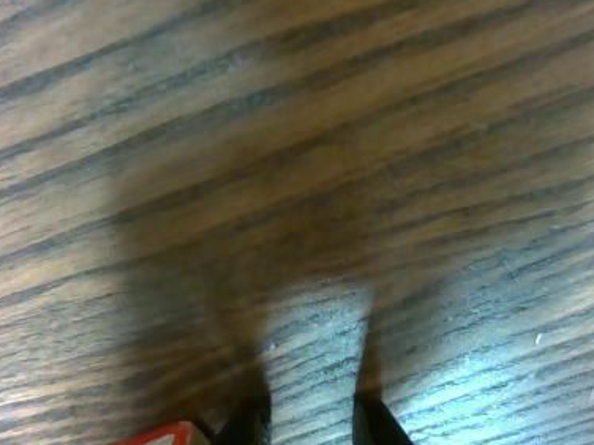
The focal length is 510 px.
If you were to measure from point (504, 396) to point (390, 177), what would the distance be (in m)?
0.047

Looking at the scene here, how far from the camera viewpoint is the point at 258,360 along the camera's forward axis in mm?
90

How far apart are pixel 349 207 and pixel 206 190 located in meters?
0.021

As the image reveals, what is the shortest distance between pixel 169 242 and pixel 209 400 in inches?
1.33

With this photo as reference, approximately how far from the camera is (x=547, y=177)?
0.070m

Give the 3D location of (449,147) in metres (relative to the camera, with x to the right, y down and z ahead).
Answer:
(0.021, -0.010, 0.070)

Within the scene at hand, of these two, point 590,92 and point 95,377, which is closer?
point 590,92

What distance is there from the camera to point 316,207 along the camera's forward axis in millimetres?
76

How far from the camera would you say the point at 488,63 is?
0.211 ft

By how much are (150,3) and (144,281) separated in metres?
0.042

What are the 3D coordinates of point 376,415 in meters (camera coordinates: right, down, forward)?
(0.013, 0.032, 0.083)

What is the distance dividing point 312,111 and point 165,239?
3.1 cm

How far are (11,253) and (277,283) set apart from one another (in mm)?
43

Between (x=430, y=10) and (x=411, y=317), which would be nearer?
(x=430, y=10)

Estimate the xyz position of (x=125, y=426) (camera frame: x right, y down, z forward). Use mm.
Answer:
(-34, 40, 101)

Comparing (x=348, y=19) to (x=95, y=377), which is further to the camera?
(x=95, y=377)

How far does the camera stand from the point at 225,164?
0.074 metres

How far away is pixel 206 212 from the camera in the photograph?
78 mm

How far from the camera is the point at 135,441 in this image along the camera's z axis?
101 mm

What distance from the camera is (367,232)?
0.252 feet

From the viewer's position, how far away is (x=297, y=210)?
0.076 m
